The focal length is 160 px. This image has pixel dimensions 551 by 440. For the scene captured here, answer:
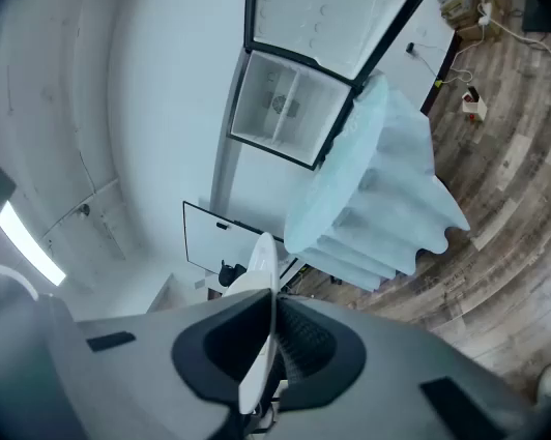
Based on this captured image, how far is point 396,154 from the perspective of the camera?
0.300 m

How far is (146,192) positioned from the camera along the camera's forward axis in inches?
64.30

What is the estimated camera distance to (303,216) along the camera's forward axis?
0.669 m

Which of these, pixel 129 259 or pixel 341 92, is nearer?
pixel 341 92

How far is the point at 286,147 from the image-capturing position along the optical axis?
0.719m

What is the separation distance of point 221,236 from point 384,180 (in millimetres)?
1558

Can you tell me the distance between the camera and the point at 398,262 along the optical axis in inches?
16.33

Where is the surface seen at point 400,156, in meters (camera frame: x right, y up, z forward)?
(0.300, 0.148, 0.302)

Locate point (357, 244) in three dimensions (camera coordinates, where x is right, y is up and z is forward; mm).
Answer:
(236, -73, 421)

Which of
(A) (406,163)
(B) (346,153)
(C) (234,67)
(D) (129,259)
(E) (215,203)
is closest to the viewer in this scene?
(A) (406,163)

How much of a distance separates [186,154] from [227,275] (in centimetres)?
119.1

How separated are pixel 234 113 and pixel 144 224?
252.6 cm

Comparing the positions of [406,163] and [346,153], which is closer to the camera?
[406,163]

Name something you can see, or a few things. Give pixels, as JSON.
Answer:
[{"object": "fridge", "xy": [282, 105]}]

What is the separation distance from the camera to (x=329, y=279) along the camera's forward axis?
151.3 centimetres

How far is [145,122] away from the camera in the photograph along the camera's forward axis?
42.01 inches

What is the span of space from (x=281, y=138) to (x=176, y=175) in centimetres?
119.8

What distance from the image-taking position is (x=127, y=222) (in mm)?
2141
